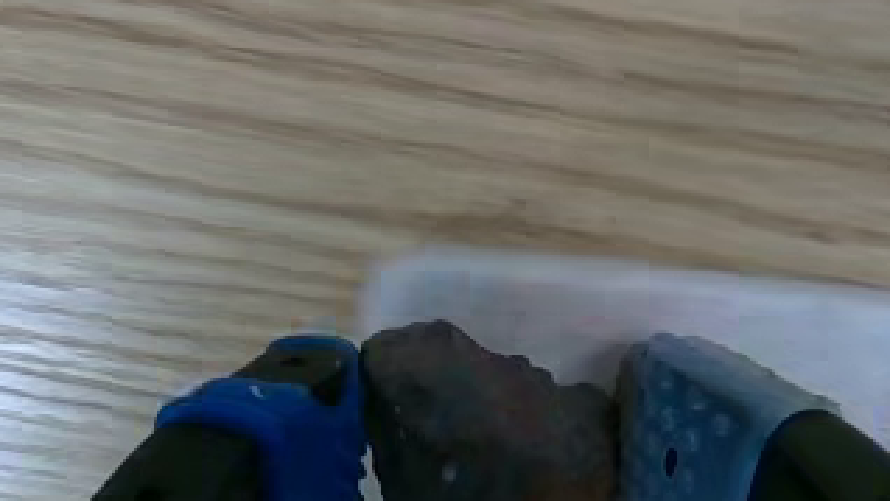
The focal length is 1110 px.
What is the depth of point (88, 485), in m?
0.153
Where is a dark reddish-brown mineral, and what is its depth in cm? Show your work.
Location: (496, 457)
Opposite edges: (370, 440), (614, 440)
Size in the image = 614 - 370 = 244 px
Real size: about 2.9 cm
Distance = focal length * real size / size in the image = 1110 * 2.9 / 244 = 13.2 cm
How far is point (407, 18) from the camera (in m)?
0.121
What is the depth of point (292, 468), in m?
0.116
